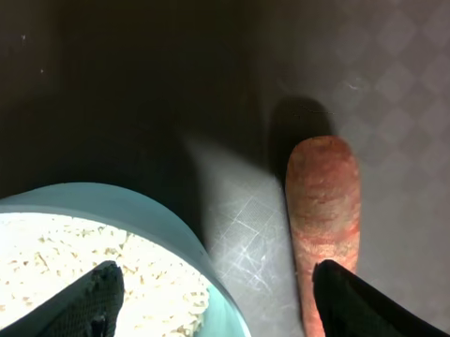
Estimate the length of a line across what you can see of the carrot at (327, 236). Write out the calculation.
Actual span ≈ 2.4 cm
Endpoints: (292, 236), (359, 236)
Span in the image = 359 - 292 = 67 px
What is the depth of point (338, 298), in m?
0.079
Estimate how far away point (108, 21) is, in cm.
10.1
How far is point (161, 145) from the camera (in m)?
0.116
